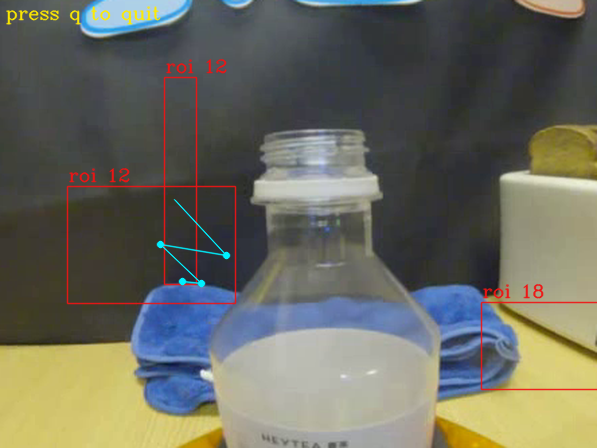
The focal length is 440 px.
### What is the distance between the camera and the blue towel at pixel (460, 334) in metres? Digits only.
0.308

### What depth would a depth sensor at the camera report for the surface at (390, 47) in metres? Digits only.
0.409

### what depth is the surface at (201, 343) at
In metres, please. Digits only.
0.360

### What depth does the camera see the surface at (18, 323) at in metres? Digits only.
0.446

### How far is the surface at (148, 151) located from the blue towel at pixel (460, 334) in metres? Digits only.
0.349

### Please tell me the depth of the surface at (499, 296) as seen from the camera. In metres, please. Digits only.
0.444

